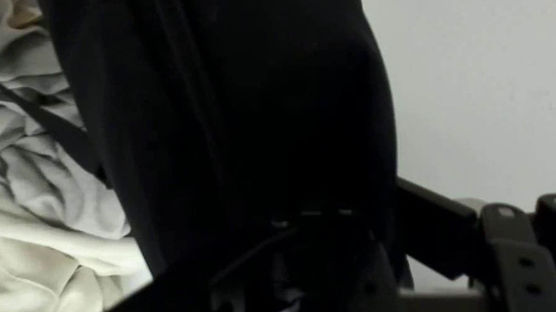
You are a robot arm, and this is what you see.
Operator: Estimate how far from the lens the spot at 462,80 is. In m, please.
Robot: 0.765 metres
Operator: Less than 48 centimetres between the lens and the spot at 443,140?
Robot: No
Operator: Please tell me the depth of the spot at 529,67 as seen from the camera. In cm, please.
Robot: 68.3 centimetres
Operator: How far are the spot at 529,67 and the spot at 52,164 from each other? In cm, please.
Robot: 65.3 centimetres
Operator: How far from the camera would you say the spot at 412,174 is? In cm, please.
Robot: 110.5 centimetres
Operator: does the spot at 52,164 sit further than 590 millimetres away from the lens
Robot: No
